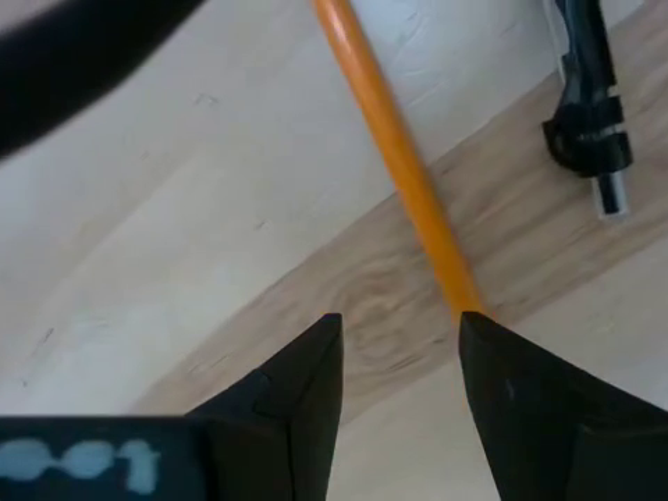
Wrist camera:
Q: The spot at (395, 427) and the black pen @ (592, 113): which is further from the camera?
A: The spot at (395, 427)
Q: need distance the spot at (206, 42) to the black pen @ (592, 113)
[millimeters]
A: 97 millimeters
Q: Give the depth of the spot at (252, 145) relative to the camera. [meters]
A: 0.125 meters
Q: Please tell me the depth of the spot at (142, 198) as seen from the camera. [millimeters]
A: 140 millimeters
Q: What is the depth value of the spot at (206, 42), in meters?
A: 0.122 meters
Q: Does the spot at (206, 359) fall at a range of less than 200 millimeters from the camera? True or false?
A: True
